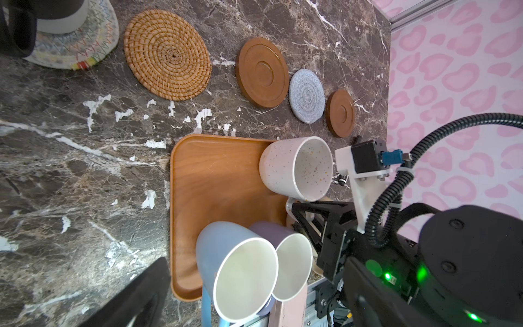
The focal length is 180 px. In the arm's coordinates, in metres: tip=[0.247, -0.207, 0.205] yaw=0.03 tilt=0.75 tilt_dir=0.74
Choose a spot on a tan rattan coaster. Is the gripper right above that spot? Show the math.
Tan rattan coaster: pixel (167, 57)
Where the gripper would land: (175, 201)
Offset right in the picture ≈ -0.010 m
Offset up in the picture ≈ 0.179 m
Picture right, in the arm's axes = (cos(yaw), sin(yaw)) = (cos(0.03), sin(0.03)) = (1.000, 0.030)
Picture up, in the arm's axes = (-sin(yaw), cos(yaw)) = (-0.030, 1.000)
Move = offset right * picture right + offset up * picture up = -0.010 * (1.000, 0.030) + 0.179 * (-0.030, 1.000) = (-0.015, 0.179) m
Target = tip + move = (0.247, -0.207) + (-0.015, 0.179) = (0.232, -0.028) m
Distance to move = sqrt((-0.015)^2 + 0.179^2) = 0.180 m
Lined up (within 0.02 m)? 0.180 >= 0.02, so no
